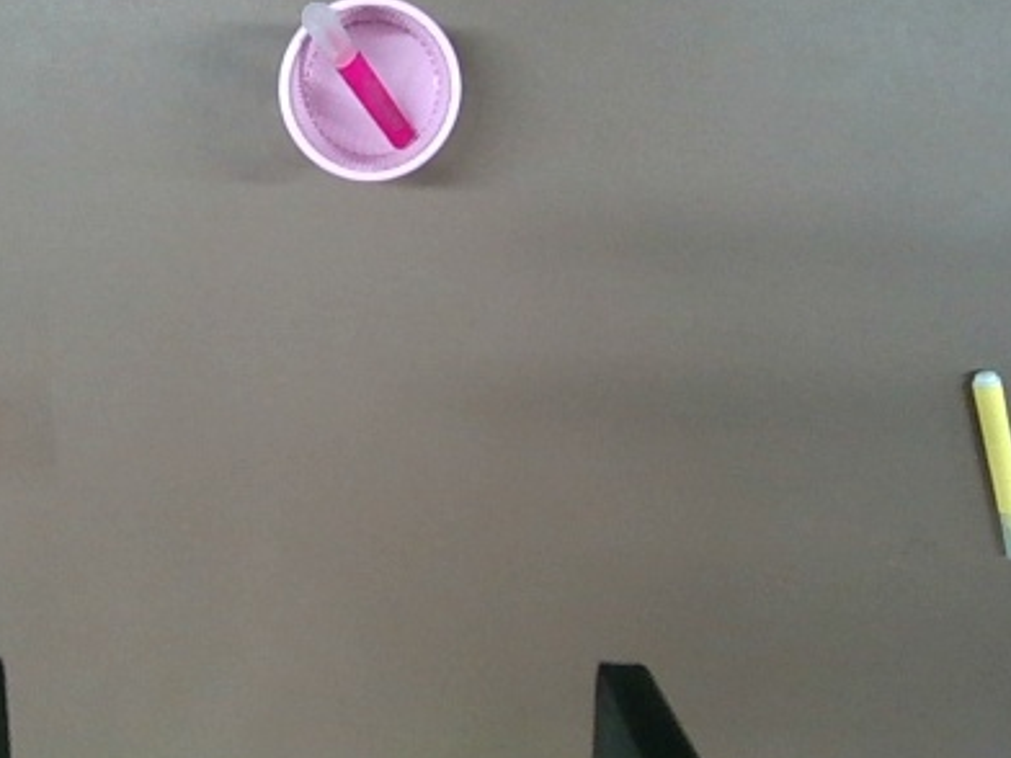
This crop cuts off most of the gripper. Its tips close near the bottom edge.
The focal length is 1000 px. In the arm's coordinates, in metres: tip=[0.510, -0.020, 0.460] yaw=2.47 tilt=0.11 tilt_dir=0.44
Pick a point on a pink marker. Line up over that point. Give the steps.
Pink marker: pixel (323, 27)
Going straight down, the gripper lands at: (381, 310)
Gap right in the picture ≈ -0.022 m
Gap up in the picture ≈ 0.154 m
Picture right, in the arm's axes = (cos(yaw), sin(yaw)) = (cos(2.47), sin(2.47)) = (-0.783, 0.622)
Picture up, in the arm's axes = (-sin(yaw), cos(yaw)) = (-0.622, -0.783)
Move = gap right · picture right + gap up · picture up = -0.022 · (-0.783, 0.622) + 0.154 · (-0.622, -0.783) = (-0.079, -0.134) m
Goal = tip + move = (0.510, -0.020) + (-0.079, -0.134) = (0.431, -0.154) m
Distance to move = √((-0.079)² + (-0.134)²) = 0.156 m
Lined up to begin with (within 0.02 m)? 0.156 ≥ 0.02, so no
